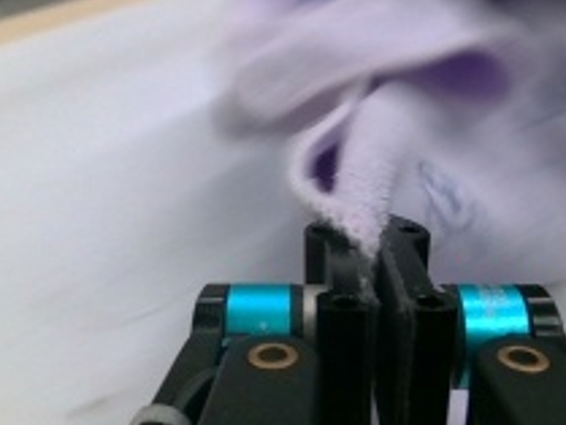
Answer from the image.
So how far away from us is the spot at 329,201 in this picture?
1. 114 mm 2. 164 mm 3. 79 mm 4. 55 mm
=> 1
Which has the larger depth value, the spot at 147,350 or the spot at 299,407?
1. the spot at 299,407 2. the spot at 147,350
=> 2
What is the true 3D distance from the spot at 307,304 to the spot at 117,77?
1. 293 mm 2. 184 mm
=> 1
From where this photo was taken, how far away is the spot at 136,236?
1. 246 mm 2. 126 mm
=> 1
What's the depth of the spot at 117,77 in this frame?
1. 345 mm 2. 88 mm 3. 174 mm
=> 1
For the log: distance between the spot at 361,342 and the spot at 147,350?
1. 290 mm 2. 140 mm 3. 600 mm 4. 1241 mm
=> 2
